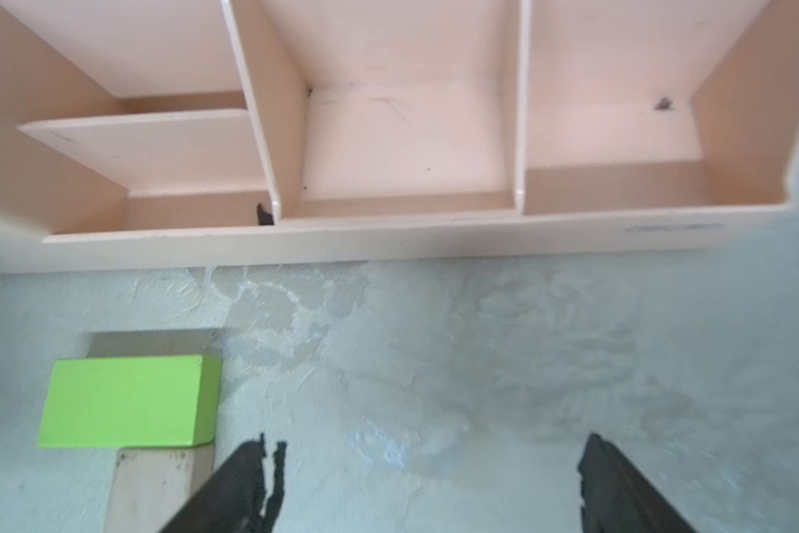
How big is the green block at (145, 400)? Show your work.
Real size ≈ 6.4 cm
Edges: (46, 402), (218, 400)
Size in the image = √((218 - 46)² + (402 - 400)²) = 172 px
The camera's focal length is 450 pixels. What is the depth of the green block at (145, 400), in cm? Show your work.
Depth = focal length · real size / size in the image = 450 · 6.4 / 172 = 16.7 cm
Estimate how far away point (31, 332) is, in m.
0.195
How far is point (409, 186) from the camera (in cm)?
16.5
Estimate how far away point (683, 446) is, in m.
0.162
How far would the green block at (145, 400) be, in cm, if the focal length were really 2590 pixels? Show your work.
Depth = focal length · real size / size in the image = 2590 · 6.4 / 172 = 96.4 cm
